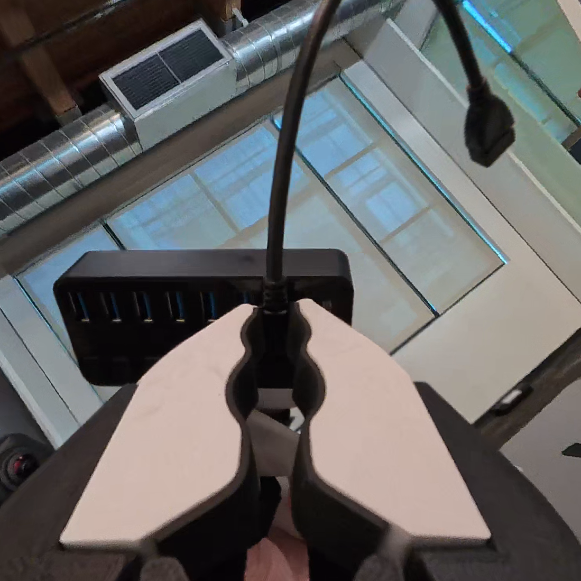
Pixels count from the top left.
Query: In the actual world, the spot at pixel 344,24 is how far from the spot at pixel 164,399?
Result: 340.2 centimetres.
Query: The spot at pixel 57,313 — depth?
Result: 291.4 centimetres.
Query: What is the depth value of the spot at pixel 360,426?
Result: 8.2 centimetres.
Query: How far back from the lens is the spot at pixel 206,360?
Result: 10.0 centimetres.
